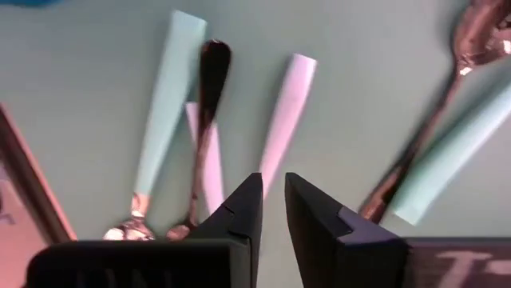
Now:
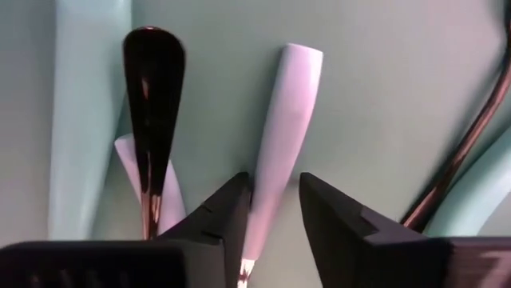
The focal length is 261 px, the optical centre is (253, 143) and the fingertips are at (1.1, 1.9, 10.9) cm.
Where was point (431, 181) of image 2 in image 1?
[398, 162]
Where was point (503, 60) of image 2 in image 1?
[450, 75]
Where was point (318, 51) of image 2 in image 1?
[314, 60]
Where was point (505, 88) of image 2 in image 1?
[450, 95]
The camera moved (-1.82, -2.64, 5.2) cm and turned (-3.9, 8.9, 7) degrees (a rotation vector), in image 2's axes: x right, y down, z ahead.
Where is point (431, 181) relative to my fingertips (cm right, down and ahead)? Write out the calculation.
Match in image 1: (398, 162)
Lens distortion: small
With the camera's turn undone = (398, 162) rotated by (3.9, -8.9, -7) degrees = (349, 129)
Shift in x = 349 − 431 = -82 px
Pixels from centre = 349 − 253 = 96 px
Depth = (focal length × move right − pixels from centre × move ahead) ÷ shift = (261 × (-1.82) − 96 × 5.2) ÷ (-82) = (-475.02 − 499.2) ÷ (-82) = -974.22 ÷ (-82) = 11.9 cm
Right of the camera = (x − centre x) × depth ÷ focal length = (431 − 253) × 11.9 ÷ 261 = 8.1 cm
Down from the camera = (y − centre y) × depth ÷ focal length = (181 − 143) × 11.9 ÷ 261 = 1.7 cm
Offset = (right, down, depth) − fingertips = (8.1, 1.7, 11.9) − (1.1, 1.9, 10.9) = (7.0, -0.2, 1.0) cm
Between the fingers? no
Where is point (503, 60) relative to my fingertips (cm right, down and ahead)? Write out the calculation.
Match in image 1: (450, 75)
Lens distortion: small
With the camera's turn undone = (450, 75) rotated by (3.9, -8.9, -7) degrees = (386, 43)
Shift in x = 386 − 503 = -117 px
Pixels from centre = 386 − 253 = 133 px
Depth = (focal length × move right − pixels from centre × move ahead) ÷ shift = (261 × (-1.82) − 133 × 5.2) ÷ (-117) = (-475.02 − 691.6) ÷ (-117) = -1166.62 ÷ (-117) = 10.0 cm
Right of the camera = (x − centre x) × depth ÷ focal length = (503 − 253) × 10.0 ÷ 261 = 9.6 cm
Down from the camera = (y − centre y) × depth ÷ focal length = (60 − 143) × 10.0 ÷ 261 = -3.2 cm
Offset = (right, down, depth) − fingertips = (9.6, -3.2, 10.0) − (1.1, 1.9, 10.9) = (8.5, -5.1, -0.9) cm
Between the fingers? no
